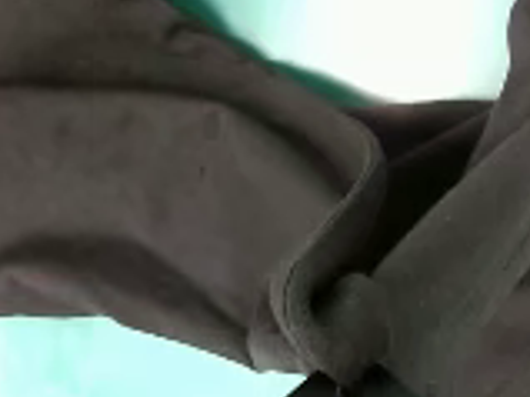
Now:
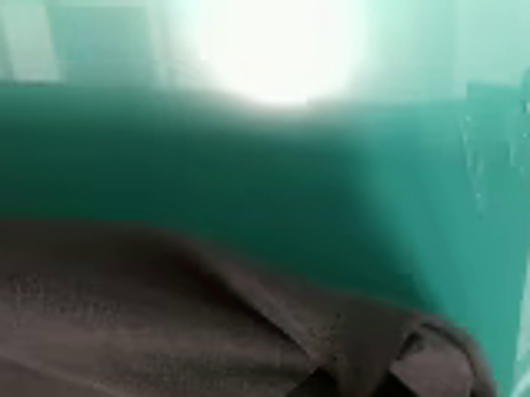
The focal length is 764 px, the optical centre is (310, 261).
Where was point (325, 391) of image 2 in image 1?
on the gripper
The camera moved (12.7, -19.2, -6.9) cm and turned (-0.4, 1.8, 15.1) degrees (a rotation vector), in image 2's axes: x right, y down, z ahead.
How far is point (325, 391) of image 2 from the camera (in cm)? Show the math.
Same point in image 1: it moves with the camera, so can't triangulate
Estimated depth: about 14.1 cm
